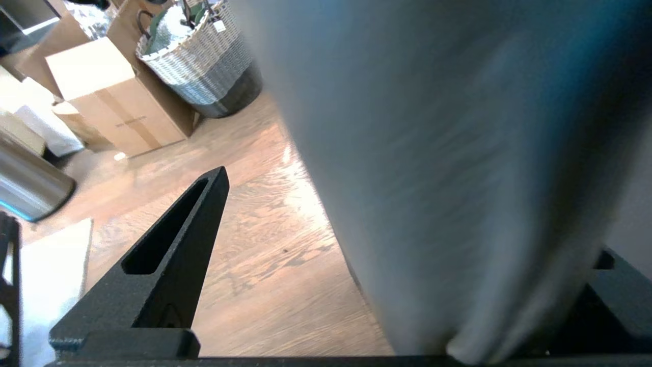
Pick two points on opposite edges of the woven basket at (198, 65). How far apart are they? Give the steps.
Real size ≈ 33.9 cm
Opposite edges: (186, 37), (221, 116)
Size in pixels = √((221 - 186)² + (116 - 37)²) = 86 px
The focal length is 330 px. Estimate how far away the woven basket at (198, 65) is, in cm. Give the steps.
Distance from the camera = focal length × real size / size in pixels = 330 × 33.9 / 86 = 130.1 cm
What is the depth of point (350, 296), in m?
0.781
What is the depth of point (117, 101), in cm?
120.5
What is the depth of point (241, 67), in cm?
133.3
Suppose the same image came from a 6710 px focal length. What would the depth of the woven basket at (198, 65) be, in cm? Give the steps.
Distance from the camera = focal length × real size / size in pixels = 6710 × 33.9 / 86 = 2645.0 cm
